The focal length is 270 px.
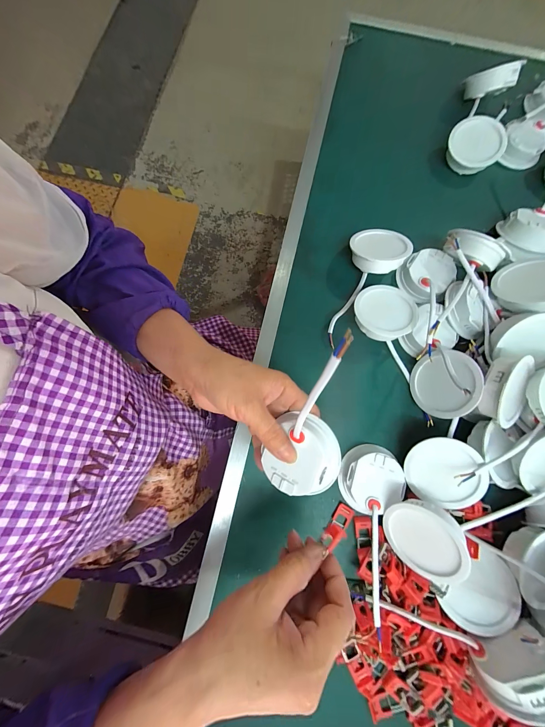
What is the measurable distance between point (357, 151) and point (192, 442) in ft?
1.81

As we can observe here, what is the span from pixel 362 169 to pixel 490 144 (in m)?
0.20

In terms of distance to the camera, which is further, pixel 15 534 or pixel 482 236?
pixel 482 236

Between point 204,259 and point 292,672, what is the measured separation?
1288 millimetres

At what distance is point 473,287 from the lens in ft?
0.99

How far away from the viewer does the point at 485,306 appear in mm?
302

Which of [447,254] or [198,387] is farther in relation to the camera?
[447,254]

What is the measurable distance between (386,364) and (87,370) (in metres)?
0.31

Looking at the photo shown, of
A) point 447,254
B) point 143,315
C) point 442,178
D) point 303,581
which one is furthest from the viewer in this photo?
point 442,178

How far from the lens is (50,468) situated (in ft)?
0.57

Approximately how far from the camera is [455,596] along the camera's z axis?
257 mm

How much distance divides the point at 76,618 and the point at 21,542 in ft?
1.17

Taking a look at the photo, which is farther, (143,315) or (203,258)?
(203,258)

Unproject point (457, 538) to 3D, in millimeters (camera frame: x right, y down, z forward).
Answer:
(159, 150, 228)

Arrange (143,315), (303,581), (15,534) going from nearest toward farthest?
(15,534) → (303,581) → (143,315)

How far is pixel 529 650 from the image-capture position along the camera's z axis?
8.86 inches

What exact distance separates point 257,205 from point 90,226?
1275 millimetres

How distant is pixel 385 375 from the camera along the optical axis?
0.33 meters

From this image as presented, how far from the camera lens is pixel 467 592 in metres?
0.26

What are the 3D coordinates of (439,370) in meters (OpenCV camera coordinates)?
(0.185, 0.007, 0.296)

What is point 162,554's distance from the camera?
0.36 m

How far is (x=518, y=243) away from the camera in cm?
33.8

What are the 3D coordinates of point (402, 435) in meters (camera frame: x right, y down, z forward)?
(0.151, 0.083, 0.310)
